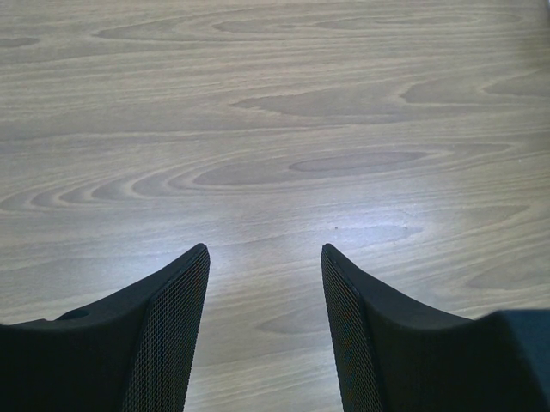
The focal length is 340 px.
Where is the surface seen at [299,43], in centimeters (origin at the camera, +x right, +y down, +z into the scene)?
(2.4, -18.7, 37.3)

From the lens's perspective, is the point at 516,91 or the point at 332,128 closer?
the point at 332,128

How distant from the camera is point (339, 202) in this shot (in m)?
0.343

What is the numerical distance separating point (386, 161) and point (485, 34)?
228 mm

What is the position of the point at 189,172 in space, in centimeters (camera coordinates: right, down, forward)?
(-8.5, -3.7, 32.6)

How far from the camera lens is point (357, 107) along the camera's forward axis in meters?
0.368

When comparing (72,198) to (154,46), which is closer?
(72,198)

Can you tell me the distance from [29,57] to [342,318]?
1.272 feet

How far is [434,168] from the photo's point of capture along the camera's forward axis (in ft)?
1.204

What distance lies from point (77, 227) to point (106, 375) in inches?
11.07

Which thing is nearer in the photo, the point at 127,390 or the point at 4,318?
the point at 127,390

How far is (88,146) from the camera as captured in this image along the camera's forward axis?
317 millimetres

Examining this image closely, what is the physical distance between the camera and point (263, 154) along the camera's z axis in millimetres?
341

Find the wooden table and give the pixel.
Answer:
(275, 103)

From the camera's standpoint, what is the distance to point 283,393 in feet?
0.990

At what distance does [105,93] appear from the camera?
1.079 feet

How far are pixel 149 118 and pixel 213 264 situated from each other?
0.158 meters

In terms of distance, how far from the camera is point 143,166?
321mm
